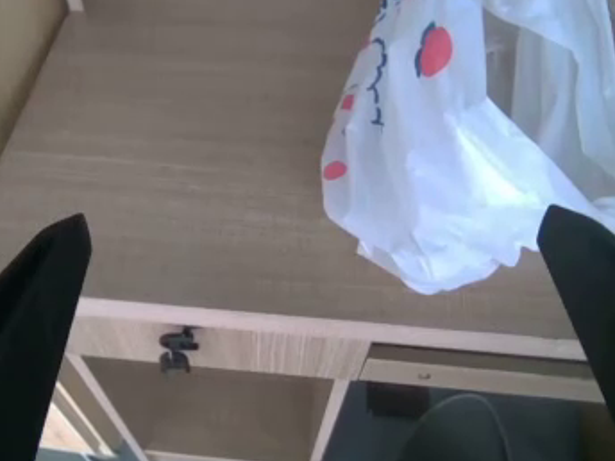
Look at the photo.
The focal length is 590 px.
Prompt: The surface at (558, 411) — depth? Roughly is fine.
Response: 1154 millimetres

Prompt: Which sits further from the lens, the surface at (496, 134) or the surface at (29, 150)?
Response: the surface at (29, 150)

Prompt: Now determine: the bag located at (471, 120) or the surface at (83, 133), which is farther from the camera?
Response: the surface at (83, 133)

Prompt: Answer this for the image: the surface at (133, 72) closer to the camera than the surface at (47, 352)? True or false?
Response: false

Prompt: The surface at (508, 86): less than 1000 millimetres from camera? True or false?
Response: true

